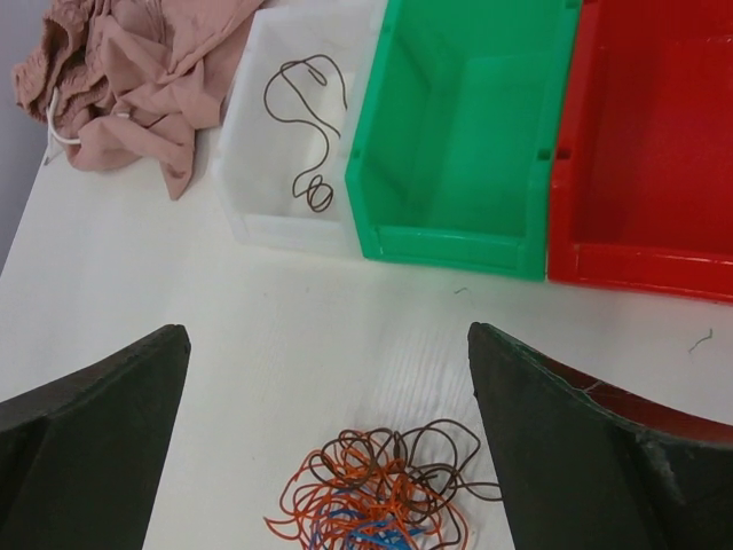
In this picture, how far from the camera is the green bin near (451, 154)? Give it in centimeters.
Approximately 36.5 cm
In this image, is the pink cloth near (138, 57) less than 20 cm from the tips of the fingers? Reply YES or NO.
NO
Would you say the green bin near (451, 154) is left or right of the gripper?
Right
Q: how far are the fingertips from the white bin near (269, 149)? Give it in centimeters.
Approximately 29.2 cm
